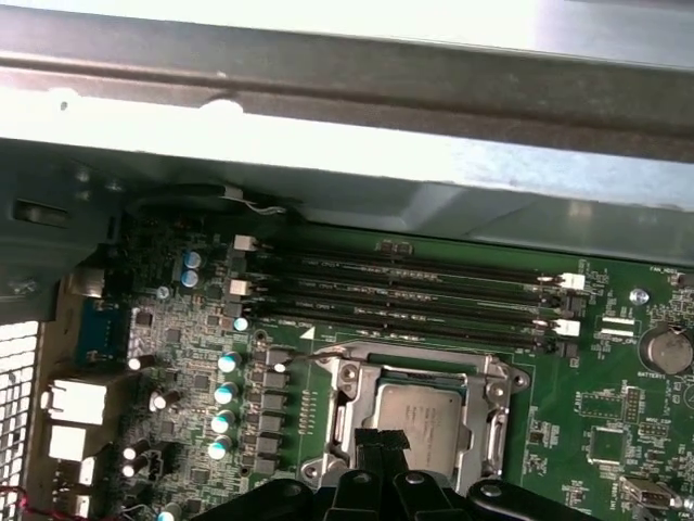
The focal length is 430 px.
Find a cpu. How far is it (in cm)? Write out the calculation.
Pixel: (420, 418)
Edges: (372, 418), (458, 435)
Size in the image = √((458 − 372)² + (435 − 418)²) = 88 px
Physical size ≈ 4.1 cm
Distance from the camera = focal length × physical size ÷ size in the image = 430 × 4.1 ÷ 88 = 20.0 cm
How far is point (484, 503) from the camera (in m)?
0.097
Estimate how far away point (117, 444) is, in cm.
20.9
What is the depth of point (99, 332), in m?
0.204
